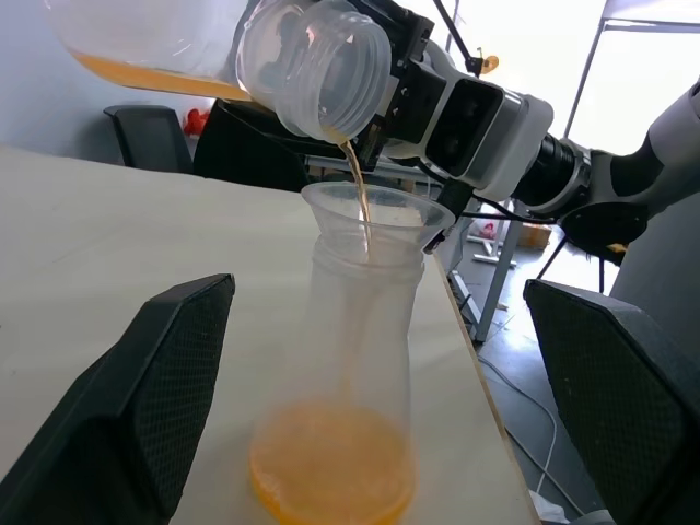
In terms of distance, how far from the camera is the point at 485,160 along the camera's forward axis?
225mm

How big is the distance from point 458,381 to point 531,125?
0.711 ft

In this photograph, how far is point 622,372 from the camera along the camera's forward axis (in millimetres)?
67

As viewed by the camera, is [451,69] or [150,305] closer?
[150,305]

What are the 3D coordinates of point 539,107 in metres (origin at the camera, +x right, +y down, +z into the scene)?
(0.096, -0.080, 0.220)

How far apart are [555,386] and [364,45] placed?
133mm

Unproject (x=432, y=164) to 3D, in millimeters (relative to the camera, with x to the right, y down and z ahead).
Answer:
(45, -55, 240)

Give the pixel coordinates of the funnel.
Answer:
[374, 220]

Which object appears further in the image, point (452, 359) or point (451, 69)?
point (452, 359)

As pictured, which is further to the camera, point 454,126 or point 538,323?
point 454,126

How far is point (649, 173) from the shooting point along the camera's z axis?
0.856 ft

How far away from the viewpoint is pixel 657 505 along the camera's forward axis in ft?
0.205

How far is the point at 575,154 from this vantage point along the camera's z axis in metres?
0.282

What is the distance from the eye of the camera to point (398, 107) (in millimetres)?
203

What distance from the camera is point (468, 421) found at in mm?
310

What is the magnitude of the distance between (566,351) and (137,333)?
0.077 metres

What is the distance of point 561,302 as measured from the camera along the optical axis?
8.6 cm

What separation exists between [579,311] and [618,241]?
0.884ft
